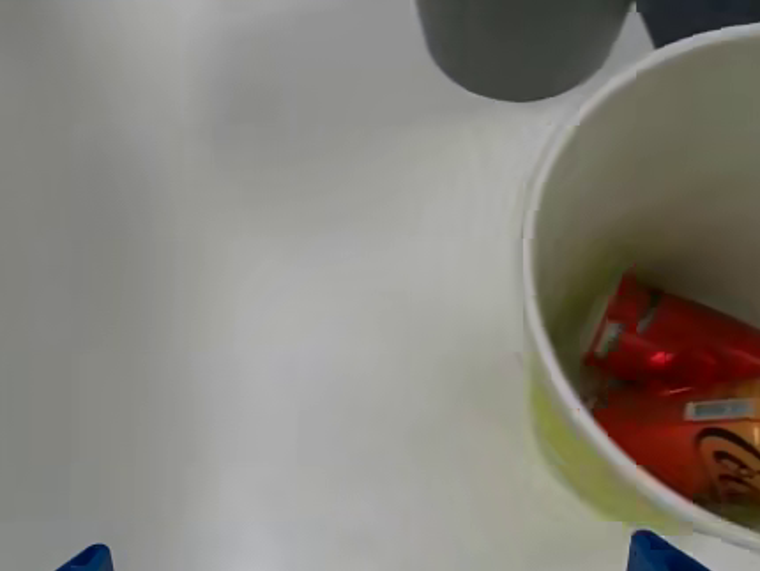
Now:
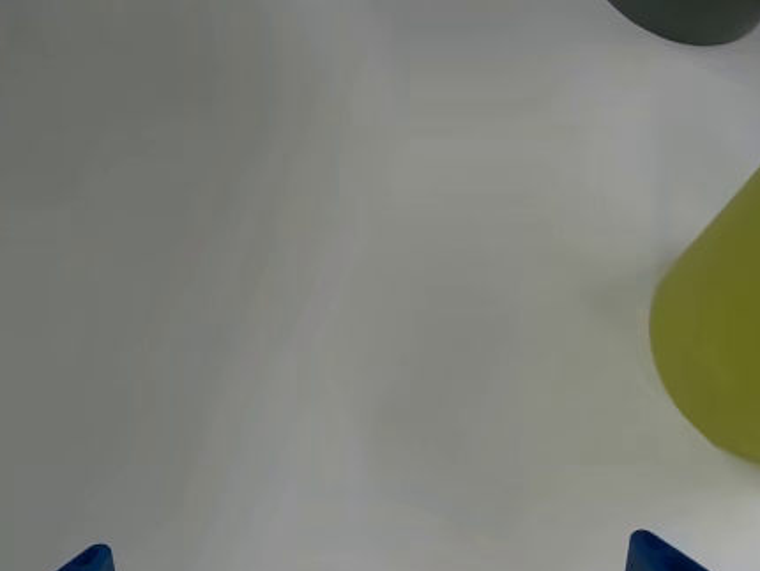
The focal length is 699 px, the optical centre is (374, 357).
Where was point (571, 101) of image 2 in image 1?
[430, 201]
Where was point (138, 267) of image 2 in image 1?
[79, 478]
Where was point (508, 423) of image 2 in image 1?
[408, 542]
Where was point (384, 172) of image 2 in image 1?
[266, 330]
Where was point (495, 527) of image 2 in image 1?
out of view
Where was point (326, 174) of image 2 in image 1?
[216, 347]
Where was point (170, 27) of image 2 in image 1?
[69, 249]
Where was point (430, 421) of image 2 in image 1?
[338, 557]
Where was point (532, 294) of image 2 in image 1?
[416, 411]
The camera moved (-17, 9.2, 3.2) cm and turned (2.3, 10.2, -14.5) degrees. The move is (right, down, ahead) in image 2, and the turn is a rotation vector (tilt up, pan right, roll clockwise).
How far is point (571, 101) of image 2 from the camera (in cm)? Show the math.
Match in image 1: (430, 201)
Lens distortion: small
Without the rotation = (430, 201) rotated by (-2.3, -10.2, 14.5) degrees = (340, 234)
Parallax in x = 340 - 571 = -231 px
Pixels from centre = 340 - 374 = -34 px
Depth = (focal length * move right - pixels from centre * move ahead) / parallax = (699 * (-17) - (-34) * 3.2) / (-231) = (-11883 - (-108.8)) / (-231) = -11774.2 / (-231) = 51.0 cm
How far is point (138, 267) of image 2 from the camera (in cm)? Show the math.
Match in image 1: (79, 478)
Lens distortion: small
Without the rotation = (79, 478) rotated by (-2.3, -10.2, 14.5) degrees = (-111, 418)
Parallax in x = -111 - 138 = -249 px
Pixels from centre = -111 - 374 = -485 px
Depth = (focal length * move right - pixels from centre * move ahead) / parallax = (699 * (-17) - (-485) * 3.2) / (-249) = (-11883 - (-1552)) / (-249) = -10331 / (-249) = 41.5 cm
